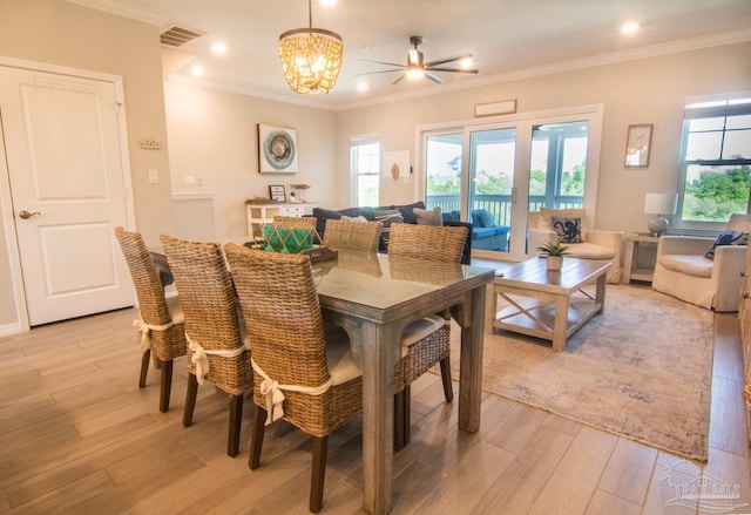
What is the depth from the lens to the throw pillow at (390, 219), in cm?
517.6
